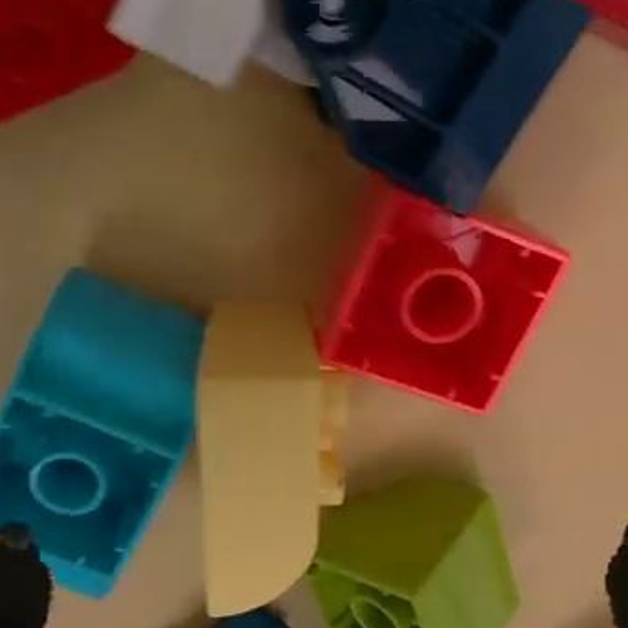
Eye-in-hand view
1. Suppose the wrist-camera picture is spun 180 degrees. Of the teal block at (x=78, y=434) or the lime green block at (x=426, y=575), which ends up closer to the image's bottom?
the teal block
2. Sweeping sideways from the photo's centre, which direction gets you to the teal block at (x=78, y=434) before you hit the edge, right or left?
left
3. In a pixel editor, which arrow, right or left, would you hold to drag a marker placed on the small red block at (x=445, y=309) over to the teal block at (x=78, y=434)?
left
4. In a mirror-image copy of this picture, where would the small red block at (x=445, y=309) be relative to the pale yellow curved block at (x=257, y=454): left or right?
left
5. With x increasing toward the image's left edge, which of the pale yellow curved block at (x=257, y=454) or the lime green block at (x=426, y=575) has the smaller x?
the lime green block
